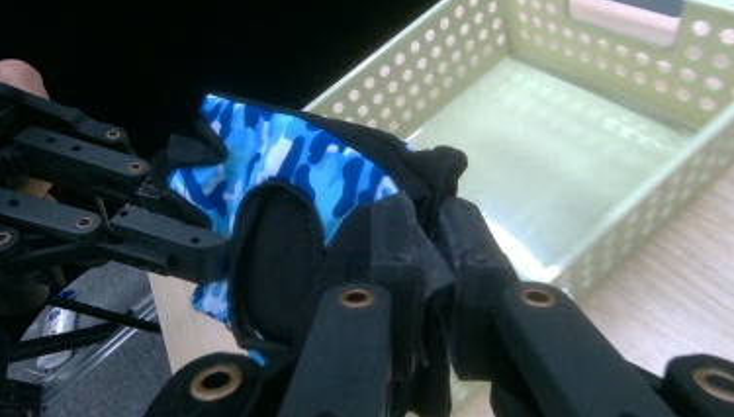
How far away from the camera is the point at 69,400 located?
124.6 cm

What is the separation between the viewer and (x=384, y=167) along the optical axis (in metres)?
0.10

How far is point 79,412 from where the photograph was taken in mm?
1210

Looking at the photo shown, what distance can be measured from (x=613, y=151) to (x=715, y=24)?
8.9 cm

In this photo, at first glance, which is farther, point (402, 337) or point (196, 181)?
point (196, 181)

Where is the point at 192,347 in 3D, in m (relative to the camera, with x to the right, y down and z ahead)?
(-0.137, 0.109, 0.341)

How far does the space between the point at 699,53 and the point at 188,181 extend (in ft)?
0.93

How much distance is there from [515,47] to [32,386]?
5.348 ft

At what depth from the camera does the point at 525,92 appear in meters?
0.34

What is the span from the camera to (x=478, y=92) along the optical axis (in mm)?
361

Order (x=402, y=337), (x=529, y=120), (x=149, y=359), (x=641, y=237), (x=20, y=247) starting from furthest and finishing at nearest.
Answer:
(x=149, y=359), (x=529, y=120), (x=641, y=237), (x=20, y=247), (x=402, y=337)

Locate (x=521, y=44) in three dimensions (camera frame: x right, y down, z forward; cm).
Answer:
(13.3, -14.1, 35.6)

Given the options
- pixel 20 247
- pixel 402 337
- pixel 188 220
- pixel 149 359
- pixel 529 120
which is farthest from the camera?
pixel 149 359

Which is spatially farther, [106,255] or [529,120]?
[529,120]

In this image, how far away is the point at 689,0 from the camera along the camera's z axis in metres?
0.22

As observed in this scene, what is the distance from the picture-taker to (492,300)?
0.07 m

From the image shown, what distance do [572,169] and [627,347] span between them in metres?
0.12

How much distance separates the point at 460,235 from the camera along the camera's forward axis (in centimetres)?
8.2

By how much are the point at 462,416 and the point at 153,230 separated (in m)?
0.19

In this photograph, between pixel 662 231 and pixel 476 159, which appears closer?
pixel 662 231

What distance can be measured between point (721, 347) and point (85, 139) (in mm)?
307

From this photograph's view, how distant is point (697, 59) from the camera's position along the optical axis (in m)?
0.24

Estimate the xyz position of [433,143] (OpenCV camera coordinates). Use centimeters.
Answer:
(5.6, -5.4, 35.3)
